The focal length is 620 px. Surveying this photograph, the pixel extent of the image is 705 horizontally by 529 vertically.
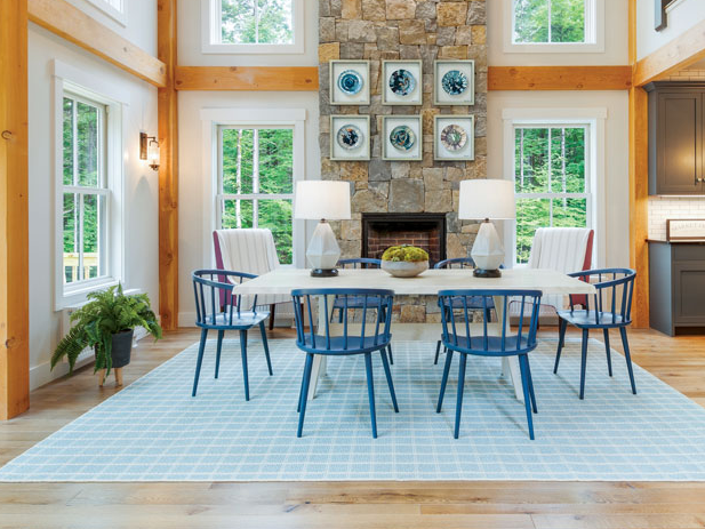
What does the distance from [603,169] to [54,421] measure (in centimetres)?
512

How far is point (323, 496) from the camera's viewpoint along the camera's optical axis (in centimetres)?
253

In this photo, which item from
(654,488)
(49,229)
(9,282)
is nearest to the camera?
(654,488)

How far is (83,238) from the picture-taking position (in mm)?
5026

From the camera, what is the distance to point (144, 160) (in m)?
5.83

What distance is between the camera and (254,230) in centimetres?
568

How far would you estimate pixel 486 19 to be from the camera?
589cm

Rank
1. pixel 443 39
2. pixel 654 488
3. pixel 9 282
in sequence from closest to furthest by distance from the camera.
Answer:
1. pixel 654 488
2. pixel 9 282
3. pixel 443 39

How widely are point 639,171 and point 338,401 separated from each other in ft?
13.0

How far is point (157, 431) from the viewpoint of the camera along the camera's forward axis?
132 inches

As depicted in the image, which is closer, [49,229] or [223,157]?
[49,229]

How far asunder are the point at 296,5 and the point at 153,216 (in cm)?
252

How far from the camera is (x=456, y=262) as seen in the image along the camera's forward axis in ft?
16.4

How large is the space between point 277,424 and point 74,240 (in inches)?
97.8

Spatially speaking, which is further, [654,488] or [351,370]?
[351,370]

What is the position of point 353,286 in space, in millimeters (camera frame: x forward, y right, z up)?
(3498, 14, -116)

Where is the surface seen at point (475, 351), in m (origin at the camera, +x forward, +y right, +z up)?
(3.09, 0.62, -0.43)

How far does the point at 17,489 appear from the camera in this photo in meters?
2.68

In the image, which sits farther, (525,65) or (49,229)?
(525,65)

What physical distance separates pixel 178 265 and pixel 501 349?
13.6 feet

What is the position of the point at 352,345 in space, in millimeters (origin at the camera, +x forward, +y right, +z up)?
(3235, 8, -410)

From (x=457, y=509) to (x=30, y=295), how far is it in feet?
10.2

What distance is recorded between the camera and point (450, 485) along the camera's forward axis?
2.59 metres
